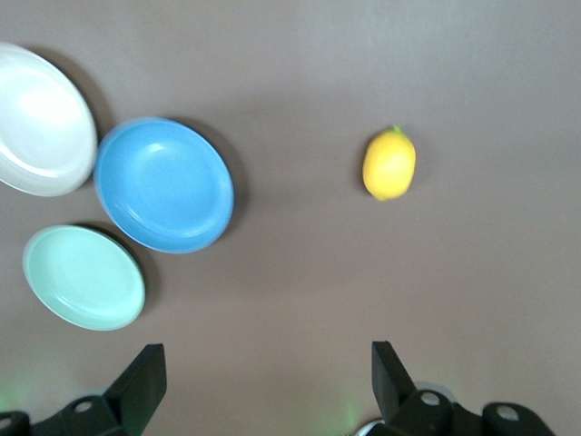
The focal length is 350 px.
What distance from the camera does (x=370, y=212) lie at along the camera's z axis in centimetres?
50.6

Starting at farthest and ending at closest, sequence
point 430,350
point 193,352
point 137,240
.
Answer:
point 193,352, point 430,350, point 137,240

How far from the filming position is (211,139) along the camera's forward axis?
1.599ft

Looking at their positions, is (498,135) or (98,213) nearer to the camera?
(498,135)

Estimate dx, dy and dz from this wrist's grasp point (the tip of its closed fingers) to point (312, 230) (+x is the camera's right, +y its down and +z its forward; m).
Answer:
(0.041, -0.044, 0.362)

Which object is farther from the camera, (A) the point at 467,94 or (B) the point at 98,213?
(B) the point at 98,213

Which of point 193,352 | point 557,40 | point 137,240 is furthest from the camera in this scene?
point 193,352

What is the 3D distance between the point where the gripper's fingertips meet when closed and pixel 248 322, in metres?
0.462

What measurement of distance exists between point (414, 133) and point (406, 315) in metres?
0.291

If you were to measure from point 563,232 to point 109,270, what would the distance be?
2.282ft

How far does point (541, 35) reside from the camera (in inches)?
15.78

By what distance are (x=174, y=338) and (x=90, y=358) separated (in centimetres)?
19.3

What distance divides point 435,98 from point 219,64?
0.910 ft

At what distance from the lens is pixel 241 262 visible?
560 millimetres

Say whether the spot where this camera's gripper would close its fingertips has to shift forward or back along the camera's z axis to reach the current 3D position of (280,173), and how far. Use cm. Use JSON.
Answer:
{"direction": "forward", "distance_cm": 33.3}

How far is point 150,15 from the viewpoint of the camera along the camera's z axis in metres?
0.434

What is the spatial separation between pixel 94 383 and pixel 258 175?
0.568 m

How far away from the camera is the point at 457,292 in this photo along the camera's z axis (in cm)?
54.3

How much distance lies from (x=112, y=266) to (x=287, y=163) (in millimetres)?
343

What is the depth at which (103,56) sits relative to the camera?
0.459m

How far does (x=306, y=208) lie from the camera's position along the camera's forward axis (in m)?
0.513

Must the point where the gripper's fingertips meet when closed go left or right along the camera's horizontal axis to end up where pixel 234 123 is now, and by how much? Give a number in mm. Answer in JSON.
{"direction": "left", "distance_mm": 68}

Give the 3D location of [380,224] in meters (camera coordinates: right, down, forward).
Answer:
(0.128, 0.008, 0.512)

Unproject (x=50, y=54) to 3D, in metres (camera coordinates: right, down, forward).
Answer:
(-0.323, -0.220, 0.464)

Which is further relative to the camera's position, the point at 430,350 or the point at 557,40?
the point at 430,350

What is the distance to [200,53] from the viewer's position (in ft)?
1.461

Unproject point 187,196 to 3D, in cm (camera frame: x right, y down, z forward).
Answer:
(-15.5, -3.4, 51.7)
